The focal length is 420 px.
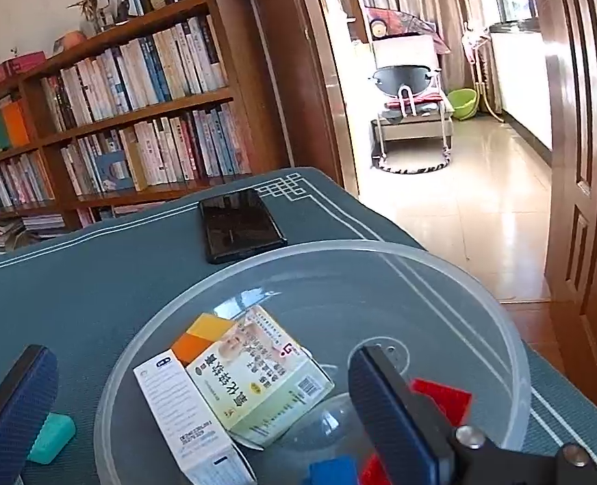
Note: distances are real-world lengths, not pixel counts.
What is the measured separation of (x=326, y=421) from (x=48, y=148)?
1.45 meters

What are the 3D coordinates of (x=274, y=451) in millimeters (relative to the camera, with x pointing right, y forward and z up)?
(-8, 197, -106)

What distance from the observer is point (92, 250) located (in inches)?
18.52

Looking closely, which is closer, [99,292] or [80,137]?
[99,292]

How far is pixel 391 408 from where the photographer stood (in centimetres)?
8.9

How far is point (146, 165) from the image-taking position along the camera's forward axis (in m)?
1.24

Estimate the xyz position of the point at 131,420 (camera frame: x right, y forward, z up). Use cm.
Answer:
(-8.8, 20.4, -9.9)

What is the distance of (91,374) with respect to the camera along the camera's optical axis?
26.8 centimetres

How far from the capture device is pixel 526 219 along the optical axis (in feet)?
6.39

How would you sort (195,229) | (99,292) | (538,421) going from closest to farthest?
1. (538,421)
2. (99,292)
3. (195,229)

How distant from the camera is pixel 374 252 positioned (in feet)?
0.91

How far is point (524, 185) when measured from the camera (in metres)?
2.33

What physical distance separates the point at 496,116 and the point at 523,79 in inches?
32.42

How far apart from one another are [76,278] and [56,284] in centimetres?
2.5

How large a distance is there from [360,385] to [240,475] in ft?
0.32

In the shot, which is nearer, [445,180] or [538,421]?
[538,421]

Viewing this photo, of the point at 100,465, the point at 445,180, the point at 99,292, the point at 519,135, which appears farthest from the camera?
the point at 519,135

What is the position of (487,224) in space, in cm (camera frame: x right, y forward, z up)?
(96.8, 199.2, 8.4)

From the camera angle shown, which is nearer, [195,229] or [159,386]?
[159,386]

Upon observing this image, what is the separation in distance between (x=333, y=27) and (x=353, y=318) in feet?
7.15

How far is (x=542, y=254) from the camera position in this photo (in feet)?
5.38

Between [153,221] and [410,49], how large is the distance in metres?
4.20

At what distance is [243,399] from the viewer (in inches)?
6.92
